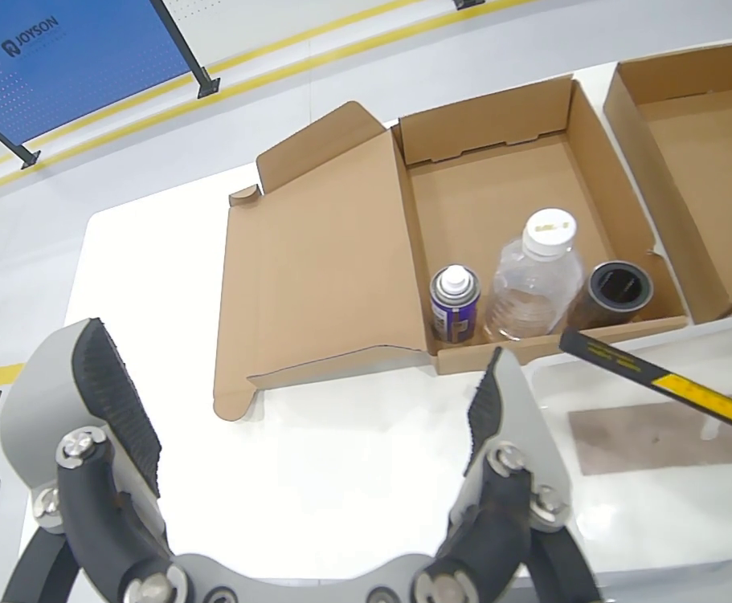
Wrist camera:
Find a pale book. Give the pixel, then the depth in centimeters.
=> Not in this picture
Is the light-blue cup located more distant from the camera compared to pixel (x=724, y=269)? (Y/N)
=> No light-blue cup visible
